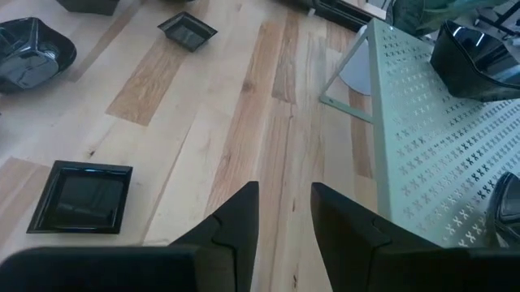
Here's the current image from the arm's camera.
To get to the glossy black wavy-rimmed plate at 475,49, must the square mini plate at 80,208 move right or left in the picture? right
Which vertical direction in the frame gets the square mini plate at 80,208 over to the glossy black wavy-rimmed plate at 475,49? up
